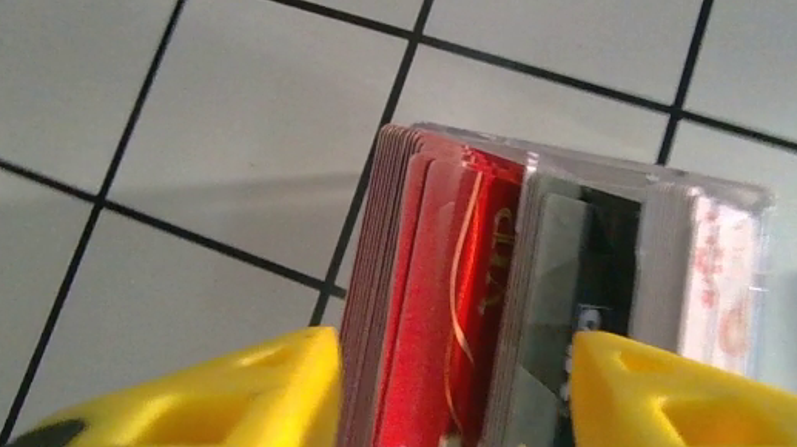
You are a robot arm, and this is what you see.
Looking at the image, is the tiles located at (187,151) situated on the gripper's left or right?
Left
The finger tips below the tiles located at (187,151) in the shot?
Yes
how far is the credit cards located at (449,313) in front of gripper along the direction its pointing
Around 0.049 meters
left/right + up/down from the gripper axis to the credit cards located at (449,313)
0.001 meters to the left and 0.035 meters down
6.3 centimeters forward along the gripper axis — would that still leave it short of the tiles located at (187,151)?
Yes
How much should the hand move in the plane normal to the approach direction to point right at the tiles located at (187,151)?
0.104 meters to the left and 0.039 meters down
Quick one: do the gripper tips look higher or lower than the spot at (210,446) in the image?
Higher
